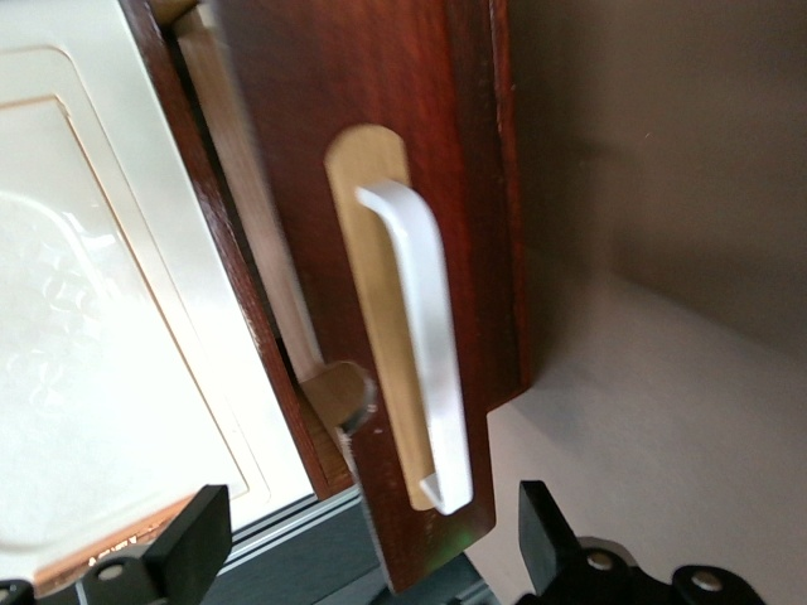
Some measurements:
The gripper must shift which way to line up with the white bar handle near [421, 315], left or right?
right
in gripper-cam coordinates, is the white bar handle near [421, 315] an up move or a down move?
up
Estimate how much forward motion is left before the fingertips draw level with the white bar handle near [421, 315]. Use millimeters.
27
